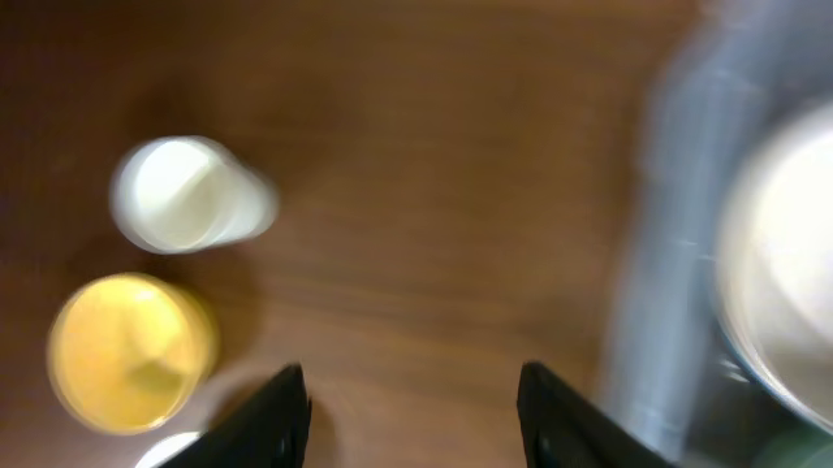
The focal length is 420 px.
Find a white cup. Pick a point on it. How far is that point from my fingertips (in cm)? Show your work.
Where the fingertips would meet: at (413, 384), depth ≈ 9.5 cm
White cup: at (191, 202), depth ≈ 33.7 cm
Ahead = object depth - fingertip depth = 33.7 - 9.5 = 24.2 cm
Right of the fingertips ≈ -18.0 cm
Down from the fingertips ≈ -6.0 cm
Distance = √(ahead² + right² + down²) = √(24.2² + (-18.0)² + (-6.0)²) = 30.8 cm
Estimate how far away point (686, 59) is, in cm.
32.4
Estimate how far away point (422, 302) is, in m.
0.346
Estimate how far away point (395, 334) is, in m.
0.349
